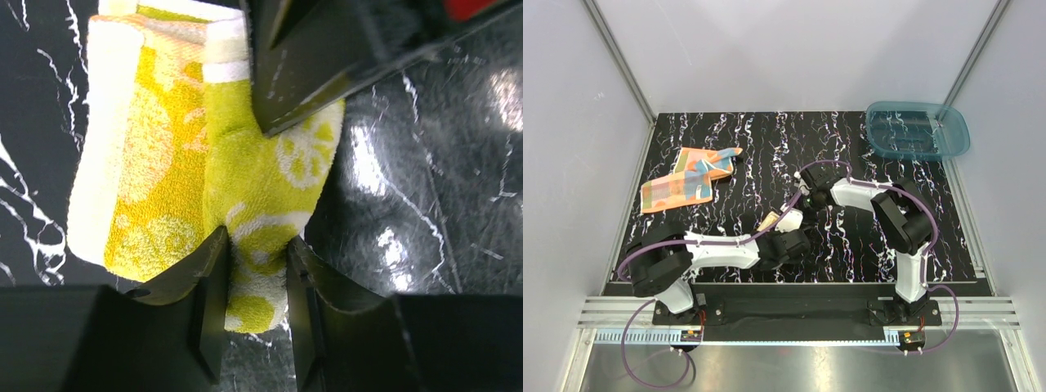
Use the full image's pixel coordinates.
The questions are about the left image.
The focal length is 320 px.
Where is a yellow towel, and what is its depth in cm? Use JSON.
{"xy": [163, 163], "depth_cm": 14.0}
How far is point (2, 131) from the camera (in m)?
0.173
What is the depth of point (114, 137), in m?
0.137
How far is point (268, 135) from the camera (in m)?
0.120
